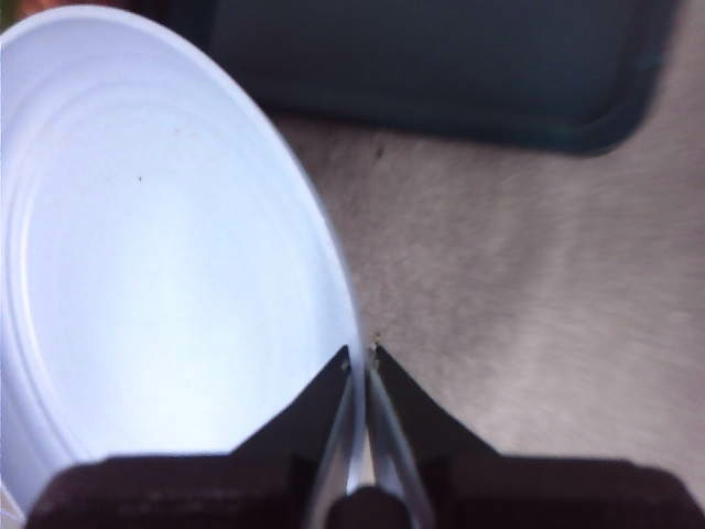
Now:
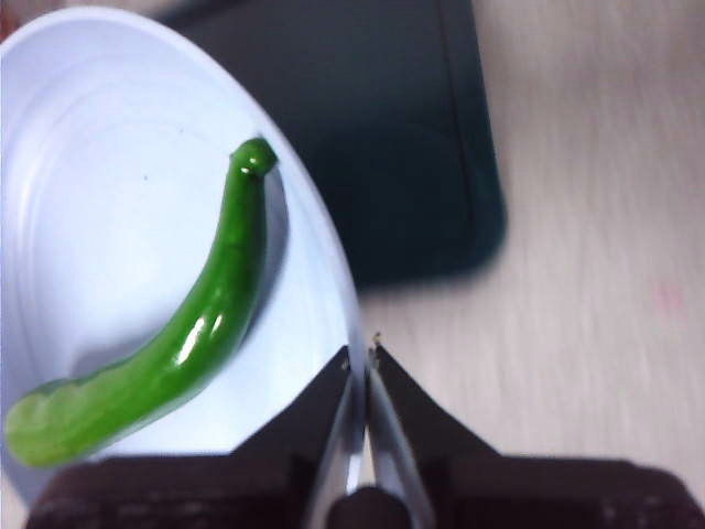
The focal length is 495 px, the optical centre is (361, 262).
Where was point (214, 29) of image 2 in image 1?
out of view
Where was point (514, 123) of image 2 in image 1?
[685, 25]
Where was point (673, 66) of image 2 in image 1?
out of view
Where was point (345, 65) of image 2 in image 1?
out of view
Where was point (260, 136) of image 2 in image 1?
out of view
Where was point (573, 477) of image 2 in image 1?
on the gripper
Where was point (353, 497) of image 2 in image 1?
on the gripper
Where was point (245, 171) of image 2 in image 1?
out of view
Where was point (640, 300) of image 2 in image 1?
out of view
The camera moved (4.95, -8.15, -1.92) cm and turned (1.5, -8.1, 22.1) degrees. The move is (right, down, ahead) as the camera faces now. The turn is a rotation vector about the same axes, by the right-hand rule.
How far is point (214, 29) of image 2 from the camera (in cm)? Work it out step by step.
Same point in image 1: out of view, so can't triangulate
Depth ≈ 26.2 cm
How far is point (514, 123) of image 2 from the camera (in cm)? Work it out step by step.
Same point in image 1: (685, 25)
Lens distortion: small
With the camera's turn undone = (685, 25) rotated by (-1.5, 8.1, -22.1) degrees = (662, -107)
Disparity in y = -107 − 123 = -230 px
Pixels from centre = -107 − 262 = -369 px
Depth = (focal length × move down − pixels from centre × move ahead) ÷ disparity = (495 × (-8.15) − (-369) × (-1.92)) ÷ (-230) = (-4034.25 − 708.48) ÷ (-230) = -4742.73 ÷ (-230) = 20.6 cm
